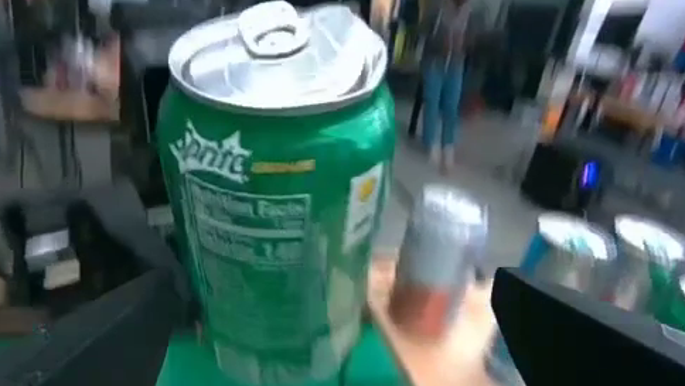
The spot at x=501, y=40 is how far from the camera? 4678 millimetres
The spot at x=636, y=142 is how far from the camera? 3457 millimetres
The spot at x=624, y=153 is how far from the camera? 3251 millimetres
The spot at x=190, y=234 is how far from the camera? 131 millimetres
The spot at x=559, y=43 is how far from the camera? 4584 millimetres
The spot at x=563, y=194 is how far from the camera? 3216 millimetres
